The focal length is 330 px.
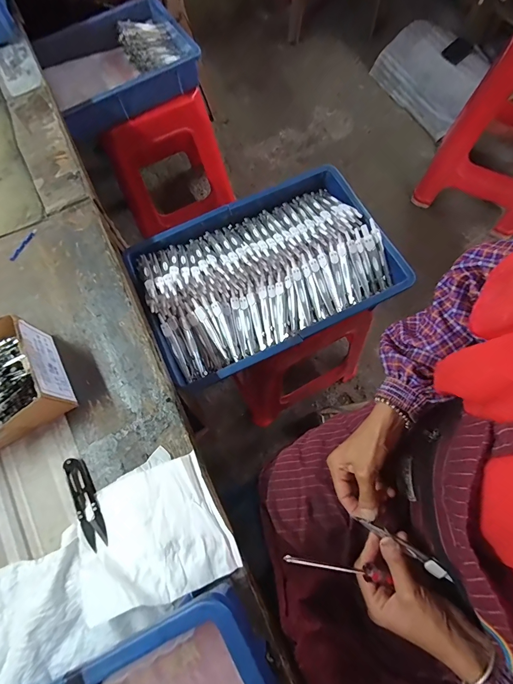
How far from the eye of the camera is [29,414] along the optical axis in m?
0.352

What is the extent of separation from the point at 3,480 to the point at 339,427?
0.429 m

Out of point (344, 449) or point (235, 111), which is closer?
point (344, 449)

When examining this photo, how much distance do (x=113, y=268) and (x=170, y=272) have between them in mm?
85

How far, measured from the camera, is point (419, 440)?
42.7 centimetres

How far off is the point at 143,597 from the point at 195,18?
2.242 m

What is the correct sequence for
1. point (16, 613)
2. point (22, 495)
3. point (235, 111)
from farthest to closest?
point (235, 111) > point (22, 495) > point (16, 613)

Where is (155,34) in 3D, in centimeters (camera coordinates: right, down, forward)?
(-24.0, -72.7, 79.1)

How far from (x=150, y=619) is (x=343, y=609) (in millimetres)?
244

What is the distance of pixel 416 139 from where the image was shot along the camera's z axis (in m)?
1.217

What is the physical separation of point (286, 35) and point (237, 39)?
31.9cm

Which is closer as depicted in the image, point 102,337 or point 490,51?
point 102,337

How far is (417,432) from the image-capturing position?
1.407 feet

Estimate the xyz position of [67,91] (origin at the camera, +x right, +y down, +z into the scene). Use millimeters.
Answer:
(-447, -592, 790)

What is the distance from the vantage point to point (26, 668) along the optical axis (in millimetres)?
308

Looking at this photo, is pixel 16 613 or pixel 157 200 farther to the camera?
pixel 157 200

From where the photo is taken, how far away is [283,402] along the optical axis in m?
0.841

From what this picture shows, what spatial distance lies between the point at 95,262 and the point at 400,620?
0.554 meters

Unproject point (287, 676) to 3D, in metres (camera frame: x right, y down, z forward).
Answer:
(0.029, 0.315, 0.314)

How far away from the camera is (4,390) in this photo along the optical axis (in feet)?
1.197

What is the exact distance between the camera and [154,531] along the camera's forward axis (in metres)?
0.351

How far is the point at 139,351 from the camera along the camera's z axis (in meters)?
0.427

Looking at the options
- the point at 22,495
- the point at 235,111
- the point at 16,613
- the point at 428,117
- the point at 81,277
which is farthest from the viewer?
the point at 235,111
